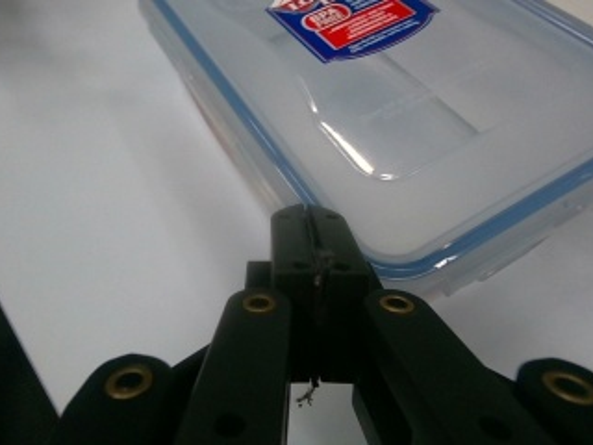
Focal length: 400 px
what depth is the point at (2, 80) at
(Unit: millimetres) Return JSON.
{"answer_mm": 247}
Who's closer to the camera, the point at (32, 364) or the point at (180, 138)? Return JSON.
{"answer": "point at (32, 364)"}
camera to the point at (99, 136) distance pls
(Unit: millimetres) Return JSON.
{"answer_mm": 218}
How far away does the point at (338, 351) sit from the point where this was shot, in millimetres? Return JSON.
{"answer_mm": 81}
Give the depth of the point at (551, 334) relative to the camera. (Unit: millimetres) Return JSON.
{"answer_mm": 158}
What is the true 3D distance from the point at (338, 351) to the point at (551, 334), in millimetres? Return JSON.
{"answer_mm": 118}
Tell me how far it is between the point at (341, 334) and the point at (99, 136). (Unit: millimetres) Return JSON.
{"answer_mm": 196}
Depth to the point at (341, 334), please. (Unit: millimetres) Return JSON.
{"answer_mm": 80}
